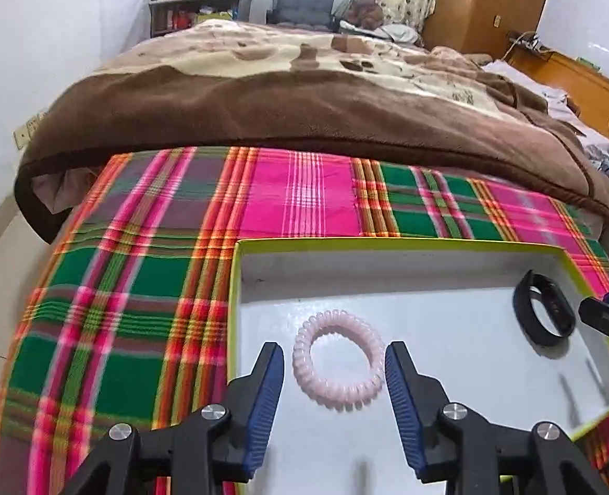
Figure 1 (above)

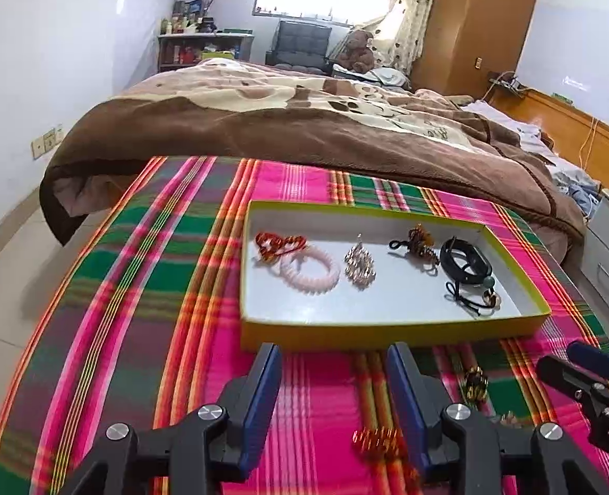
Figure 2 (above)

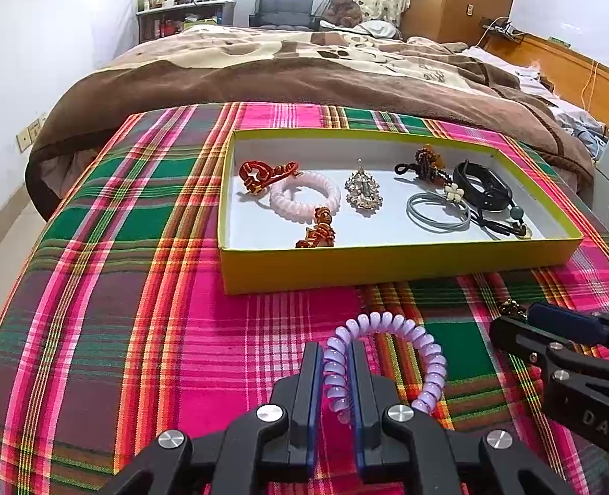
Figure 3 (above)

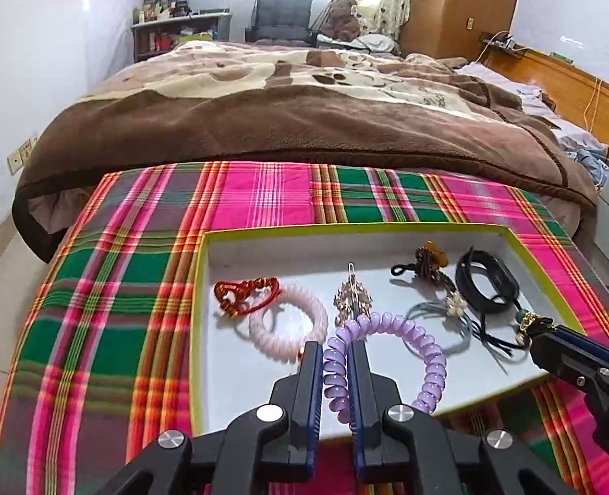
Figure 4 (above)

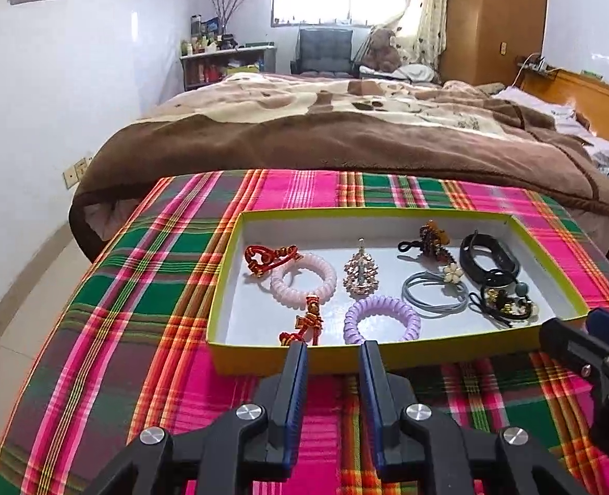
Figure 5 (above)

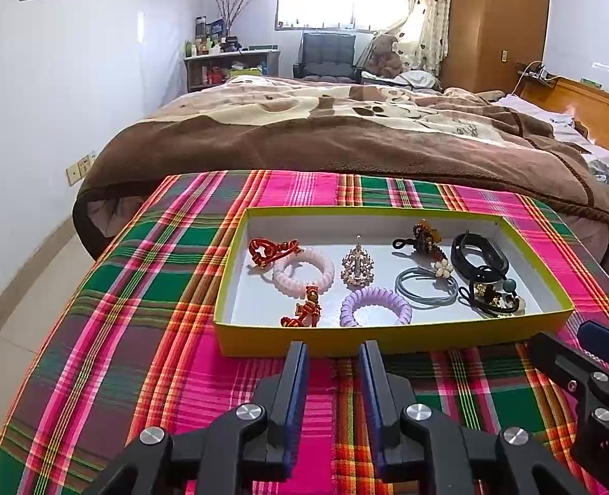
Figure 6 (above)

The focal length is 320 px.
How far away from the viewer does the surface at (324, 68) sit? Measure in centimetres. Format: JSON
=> {"value_cm": 241.8}
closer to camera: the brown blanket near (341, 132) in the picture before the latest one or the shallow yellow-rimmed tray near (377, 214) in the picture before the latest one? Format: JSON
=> {"value": "shallow yellow-rimmed tray"}
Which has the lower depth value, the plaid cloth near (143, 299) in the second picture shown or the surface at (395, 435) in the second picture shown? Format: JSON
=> {"value": "surface at (395, 435) in the second picture shown"}
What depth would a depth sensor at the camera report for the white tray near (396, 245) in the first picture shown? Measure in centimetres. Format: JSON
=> {"value_cm": 20.3}
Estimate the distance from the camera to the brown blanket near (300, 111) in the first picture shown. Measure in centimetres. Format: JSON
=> {"value_cm": 59.3}
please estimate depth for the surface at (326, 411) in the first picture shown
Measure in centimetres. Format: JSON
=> {"value_cm": 14.8}
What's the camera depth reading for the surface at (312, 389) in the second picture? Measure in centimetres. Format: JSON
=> {"value_cm": 19.2}
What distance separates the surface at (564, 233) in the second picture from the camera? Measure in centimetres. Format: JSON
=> {"value_cm": 81.2}
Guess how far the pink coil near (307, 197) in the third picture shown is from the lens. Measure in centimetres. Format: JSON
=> {"value_cm": 24.2}
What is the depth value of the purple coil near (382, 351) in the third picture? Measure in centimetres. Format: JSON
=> {"value_cm": 15.4}
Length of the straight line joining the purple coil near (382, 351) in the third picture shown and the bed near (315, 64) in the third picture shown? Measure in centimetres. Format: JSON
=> {"value_cm": 85.2}
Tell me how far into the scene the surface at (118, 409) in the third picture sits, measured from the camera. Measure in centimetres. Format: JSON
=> {"value_cm": 11.9}
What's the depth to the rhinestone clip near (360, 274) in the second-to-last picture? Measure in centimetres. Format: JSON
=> {"value_cm": 25.5}
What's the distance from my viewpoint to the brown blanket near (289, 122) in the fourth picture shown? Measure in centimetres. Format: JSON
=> {"value_cm": 65.8}
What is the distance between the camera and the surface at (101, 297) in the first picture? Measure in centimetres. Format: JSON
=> {"value_cm": 18.0}
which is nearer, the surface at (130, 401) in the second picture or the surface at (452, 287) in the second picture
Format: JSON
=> {"value": "surface at (130, 401) in the second picture"}
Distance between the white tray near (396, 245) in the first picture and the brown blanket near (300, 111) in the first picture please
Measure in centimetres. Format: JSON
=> {"value_cm": 47.7}
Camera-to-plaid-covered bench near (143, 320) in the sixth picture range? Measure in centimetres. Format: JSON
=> {"value_cm": 22.9}
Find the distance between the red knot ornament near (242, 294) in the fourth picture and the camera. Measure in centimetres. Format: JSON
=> {"value_cm": 21.0}
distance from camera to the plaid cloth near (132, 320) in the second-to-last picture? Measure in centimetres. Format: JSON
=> {"value_cm": 22.6}
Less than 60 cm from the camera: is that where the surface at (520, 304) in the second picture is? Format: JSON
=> {"value": true}
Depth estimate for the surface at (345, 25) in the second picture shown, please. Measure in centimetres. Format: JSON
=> {"value_cm": 239.0}
